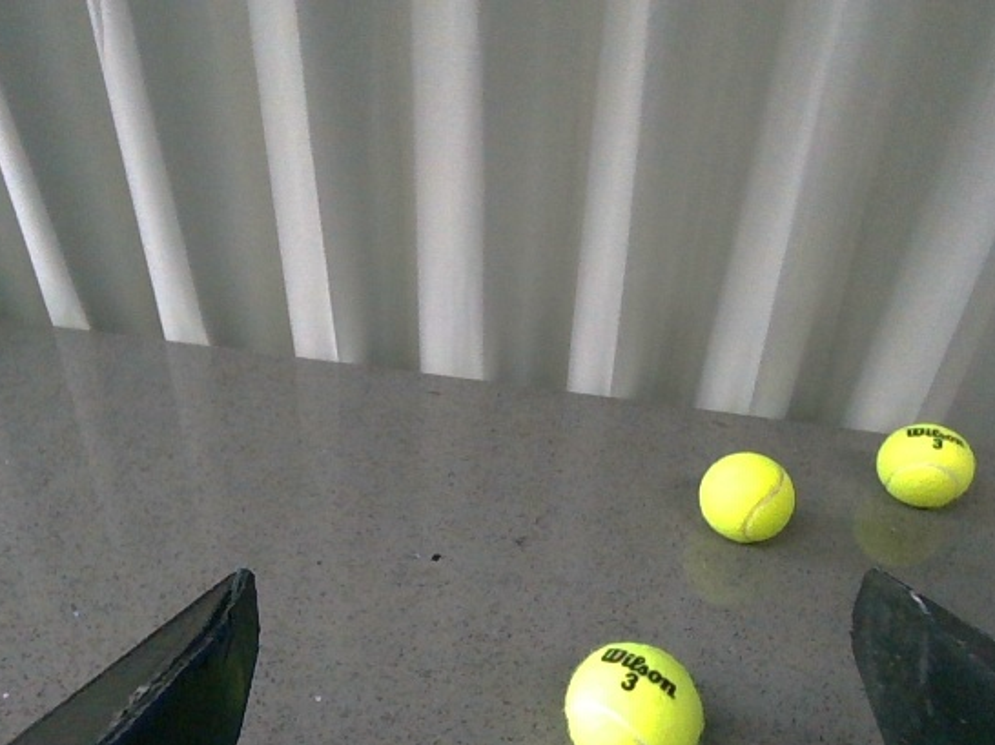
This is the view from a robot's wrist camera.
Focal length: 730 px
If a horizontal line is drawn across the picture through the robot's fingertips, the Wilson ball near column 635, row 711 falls below it.
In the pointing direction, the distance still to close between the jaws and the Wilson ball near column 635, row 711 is 6 inches.
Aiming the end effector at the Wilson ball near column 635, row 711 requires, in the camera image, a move down.
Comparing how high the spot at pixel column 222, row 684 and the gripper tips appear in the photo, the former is lower.
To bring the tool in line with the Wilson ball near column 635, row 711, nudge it right.
